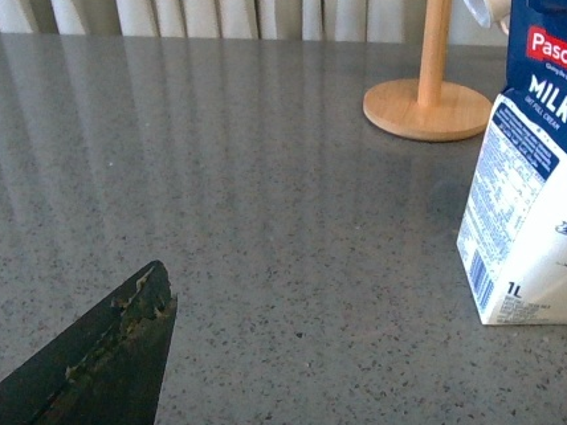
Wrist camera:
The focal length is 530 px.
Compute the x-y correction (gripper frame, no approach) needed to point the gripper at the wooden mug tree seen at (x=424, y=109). Right by 0.078m and down by 0.144m
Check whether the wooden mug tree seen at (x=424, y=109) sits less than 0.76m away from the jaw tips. Yes
